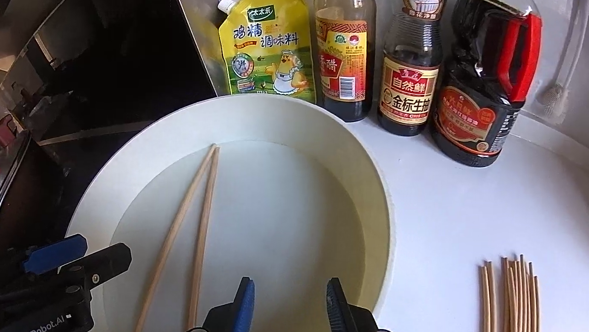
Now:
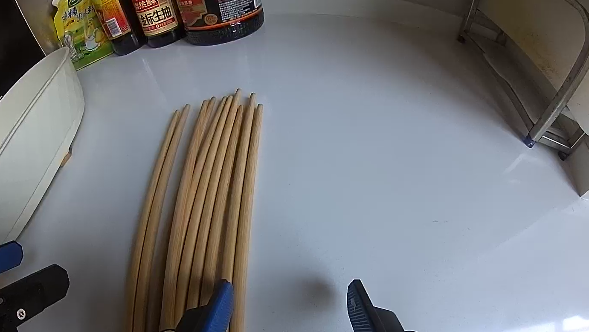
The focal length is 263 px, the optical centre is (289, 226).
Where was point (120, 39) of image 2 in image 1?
[347, 105]
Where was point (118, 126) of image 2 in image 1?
[420, 262]
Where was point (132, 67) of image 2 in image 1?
[378, 157]
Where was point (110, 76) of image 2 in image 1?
hidden
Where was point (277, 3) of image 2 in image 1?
hidden
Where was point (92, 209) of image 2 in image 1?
out of view
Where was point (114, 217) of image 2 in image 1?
out of view
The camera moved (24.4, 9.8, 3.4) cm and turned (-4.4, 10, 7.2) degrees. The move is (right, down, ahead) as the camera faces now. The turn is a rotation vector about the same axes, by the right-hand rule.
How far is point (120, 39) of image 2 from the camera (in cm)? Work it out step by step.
In image 1: (347, 105)
Lens distortion: too large to triangulate
Estimated depth ≈ 24.5 cm
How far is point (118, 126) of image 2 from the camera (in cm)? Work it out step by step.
In image 1: (420, 262)
Lens distortion: too large to triangulate
Estimated depth ≈ 19.9 cm
